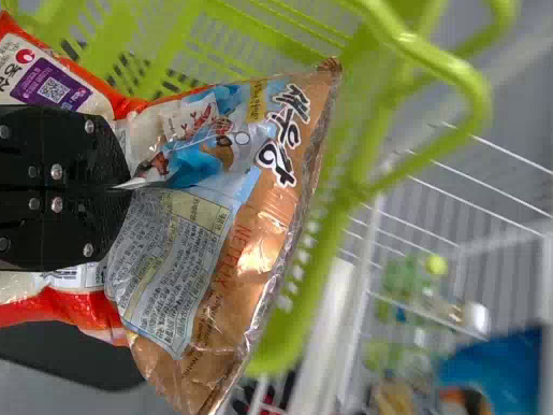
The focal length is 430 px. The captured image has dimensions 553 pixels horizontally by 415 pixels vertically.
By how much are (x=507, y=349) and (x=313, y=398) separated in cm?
42.0

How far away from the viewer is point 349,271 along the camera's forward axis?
0.79 metres

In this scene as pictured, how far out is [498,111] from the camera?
5.163 ft

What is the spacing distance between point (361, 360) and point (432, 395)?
346 millimetres

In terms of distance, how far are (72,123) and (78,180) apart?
0.02 meters

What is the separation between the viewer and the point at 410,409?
41.8 cm

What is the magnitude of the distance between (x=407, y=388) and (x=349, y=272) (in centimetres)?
35.6

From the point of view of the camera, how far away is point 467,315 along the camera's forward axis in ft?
2.10

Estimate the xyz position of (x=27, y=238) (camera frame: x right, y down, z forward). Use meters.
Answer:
(-0.069, 0.008, 0.116)

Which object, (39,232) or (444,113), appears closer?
(39,232)

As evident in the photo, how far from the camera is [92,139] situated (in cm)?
14.0

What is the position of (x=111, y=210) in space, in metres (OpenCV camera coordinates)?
(-0.059, 0.001, 0.150)

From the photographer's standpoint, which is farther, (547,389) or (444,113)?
(444,113)

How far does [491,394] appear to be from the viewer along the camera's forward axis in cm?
35.5

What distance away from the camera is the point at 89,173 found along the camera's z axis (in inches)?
5.51

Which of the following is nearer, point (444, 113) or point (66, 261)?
point (66, 261)

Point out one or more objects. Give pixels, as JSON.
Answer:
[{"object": "snack bag", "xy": [208, 242]}]

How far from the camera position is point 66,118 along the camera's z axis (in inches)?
5.06
